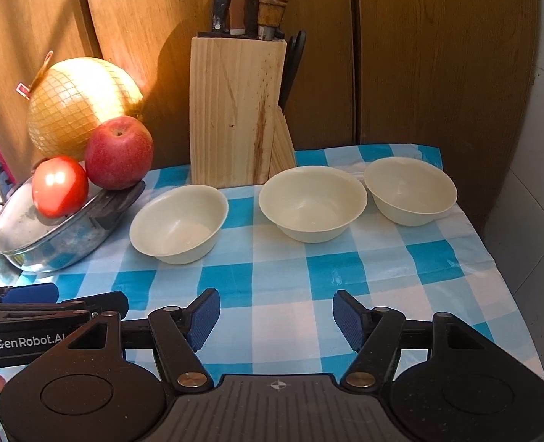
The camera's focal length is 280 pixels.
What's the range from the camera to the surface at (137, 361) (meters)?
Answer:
Approximately 0.206 meters.
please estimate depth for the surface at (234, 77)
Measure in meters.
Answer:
Approximately 0.303 meters.
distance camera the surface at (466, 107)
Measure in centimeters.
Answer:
Approximately 38.0 centimeters.
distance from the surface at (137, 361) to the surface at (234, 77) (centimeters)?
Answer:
Approximately 31.3 centimeters.
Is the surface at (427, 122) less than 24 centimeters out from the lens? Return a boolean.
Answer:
False
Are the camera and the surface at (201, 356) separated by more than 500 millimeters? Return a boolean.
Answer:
False
